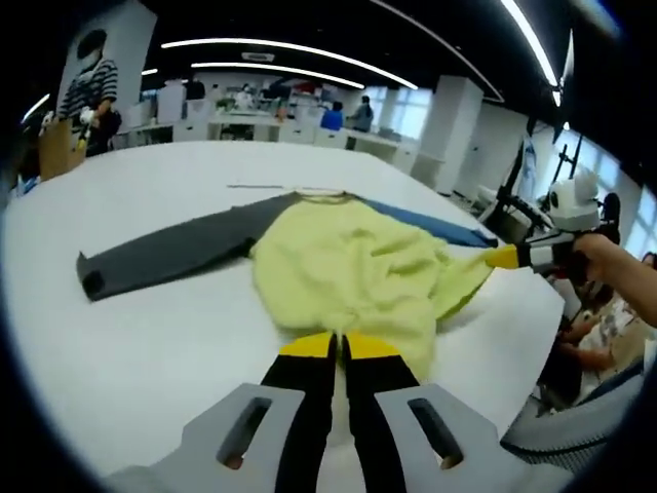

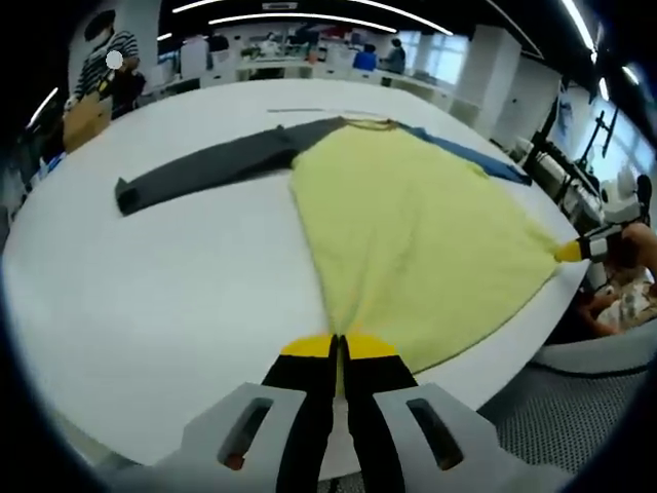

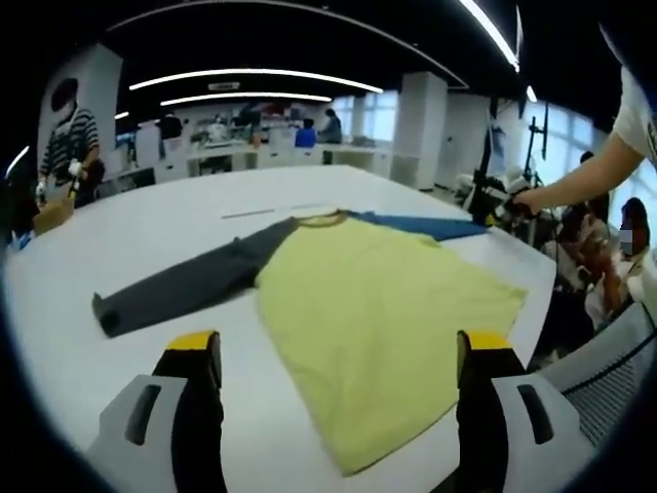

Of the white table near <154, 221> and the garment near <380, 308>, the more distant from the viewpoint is the white table.
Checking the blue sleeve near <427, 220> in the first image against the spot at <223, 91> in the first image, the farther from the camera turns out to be the spot at <223, 91> in the first image.
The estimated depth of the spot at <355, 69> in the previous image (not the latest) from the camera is 182 cm.
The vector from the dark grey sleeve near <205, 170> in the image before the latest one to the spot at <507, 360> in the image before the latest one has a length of 39 cm.
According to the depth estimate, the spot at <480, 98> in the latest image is 296 cm from the camera.
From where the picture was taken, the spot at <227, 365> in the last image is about 17 cm away.
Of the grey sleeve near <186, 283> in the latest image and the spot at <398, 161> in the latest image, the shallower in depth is the grey sleeve near <186, 283> in the latest image.
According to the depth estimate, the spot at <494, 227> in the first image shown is 77 cm from the camera.
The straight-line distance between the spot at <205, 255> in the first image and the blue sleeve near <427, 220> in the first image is 47 cm.
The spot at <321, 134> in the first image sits 225 cm from the camera.
